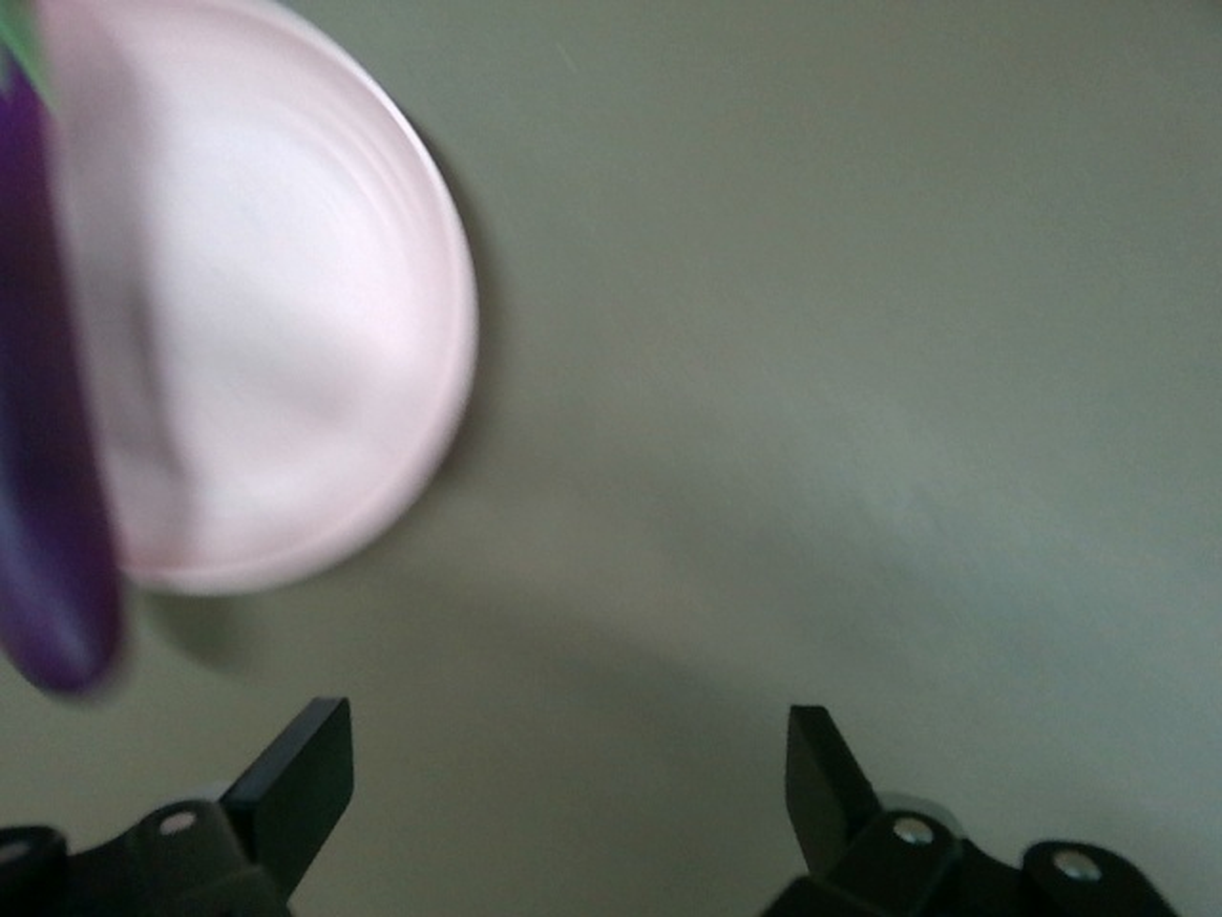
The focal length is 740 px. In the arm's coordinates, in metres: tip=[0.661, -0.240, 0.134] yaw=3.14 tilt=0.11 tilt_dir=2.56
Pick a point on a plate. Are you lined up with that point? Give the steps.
Plate: pixel (270, 258)
Going straight down, the gripper lands at: (560, 572)
Gap right in the picture ≈ -0.099 m
Gap up in the picture ≈ 0.123 m
Picture right, in the arm's axes = (cos(yaw), sin(yaw)) = (cos(3.14), sin(3.14)) = (-1.000, 0.002)
Picture up, in the arm's axes = (-sin(yaw), cos(yaw)) = (-0.002, -1.000)
Move = gap right × picture right + gap up × picture up = -0.099 × (-1.000, 0.002) + 0.123 × (-0.002, -1.000) = (0.099, -0.123) m
New position = tip + move = (0.661, -0.240) + (0.099, -0.123) = (0.760, -0.363) m
Distance to move = √(0.099² + (-0.123)²) = 0.158 m
Lined up (within 0.02 m)? 0.158 ≥ 0.02, so no
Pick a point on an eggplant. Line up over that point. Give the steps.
Eggplant: pixel (62, 591)
Going straight down, the gripper lands at: (560, 572)
Gap right in the picture ≈ -0.153 m
Gap up in the picture ≈ 0.018 m, ignoring height (the point only appears below the landing spot because of the viewpoint)
Picture right, in the arm's axes = (cos(yaw), sin(yaw)) = (cos(3.14), sin(3.14)) = (-1.000, 0.002)
Picture up, in the arm's axes = (-sin(yaw), cos(yaw)) = (-0.002, -1.000)
Move = gap right × picture right + gap up × picture up = -0.153 × (-1.000, 0.002) + 0.018 × (-0.002, -1.000) = (0.153, -0.018) m
New position = tip + move = (0.661, -0.240) + (0.153, -0.018) = (0.814, -0.258) m
Distance to move = √(0.153² + (-0.018)²) = 0.154 m
Lined up to begin with (within 0.02 m)? 0.154 ≥ 0.02, so no
